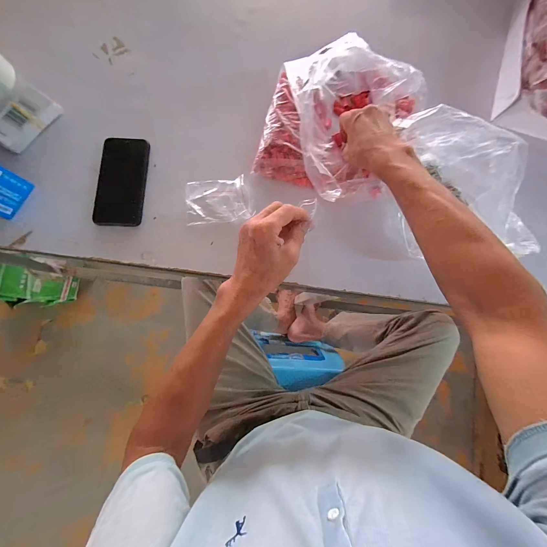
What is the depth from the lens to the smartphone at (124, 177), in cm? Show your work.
Edge pixels: (126, 138), (115, 226)
True span across the view ~ 14.9 cm
Span in pixels = sqrt((126 - 115)**2 + (226 - 138)**2) = 89 px
Focal length ~ 250 px
Depth = focal length * true span / span in pixels = 250 * 14.9 / 89 = 41.9 cm
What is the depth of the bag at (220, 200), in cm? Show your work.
Edge pixels: (185, 200), (253, 200)
True span across the view ~ 11.4 cm
Span in pixels = 253 - 185 = 68 px
Depth = focal length * true span / span in pixels = 250 * 11.4 / 68 = 41.9 cm
